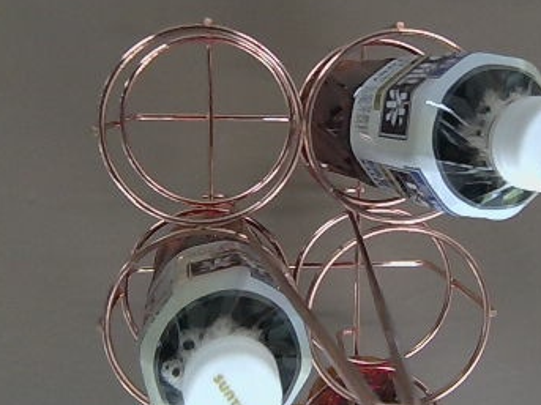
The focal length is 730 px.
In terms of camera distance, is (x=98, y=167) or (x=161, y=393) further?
(x=98, y=167)

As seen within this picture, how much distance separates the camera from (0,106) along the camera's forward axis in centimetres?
46.1

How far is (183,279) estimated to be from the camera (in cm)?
29.0

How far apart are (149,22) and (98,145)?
0.267 feet

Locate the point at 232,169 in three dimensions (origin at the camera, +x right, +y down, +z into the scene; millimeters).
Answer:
(-23, -21, 456)

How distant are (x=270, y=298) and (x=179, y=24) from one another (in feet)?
0.77

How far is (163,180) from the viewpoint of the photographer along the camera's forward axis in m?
0.46

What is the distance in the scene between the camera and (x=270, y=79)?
1.476 ft

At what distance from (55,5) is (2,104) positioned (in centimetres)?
6.9

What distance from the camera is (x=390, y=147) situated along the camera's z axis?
0.964 feet

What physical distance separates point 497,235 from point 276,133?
151 millimetres

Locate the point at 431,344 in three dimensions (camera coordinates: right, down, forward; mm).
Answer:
(101, 89, 457)

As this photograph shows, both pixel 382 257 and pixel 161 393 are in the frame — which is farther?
pixel 382 257

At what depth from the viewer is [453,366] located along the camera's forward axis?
0.46 m

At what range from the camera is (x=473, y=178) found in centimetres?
26.2

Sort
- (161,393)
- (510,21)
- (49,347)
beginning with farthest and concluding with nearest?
1. (49,347)
2. (510,21)
3. (161,393)

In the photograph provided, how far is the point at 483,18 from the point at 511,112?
0.720 ft

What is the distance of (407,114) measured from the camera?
0.917 feet

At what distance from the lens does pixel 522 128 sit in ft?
0.77

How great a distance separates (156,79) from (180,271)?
0.18 m

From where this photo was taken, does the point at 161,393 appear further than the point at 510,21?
No

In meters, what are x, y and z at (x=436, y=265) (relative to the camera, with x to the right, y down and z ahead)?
(0.103, 0.039, 0.452)

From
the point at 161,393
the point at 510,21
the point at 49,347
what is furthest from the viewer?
the point at 49,347
